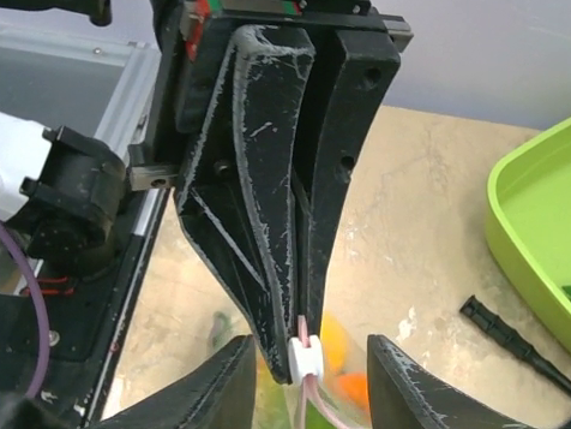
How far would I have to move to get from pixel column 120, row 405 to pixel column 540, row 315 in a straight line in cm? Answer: 39.9 cm.
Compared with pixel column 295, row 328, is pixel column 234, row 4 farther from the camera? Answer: No.
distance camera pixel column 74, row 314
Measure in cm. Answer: 48.7 cm.
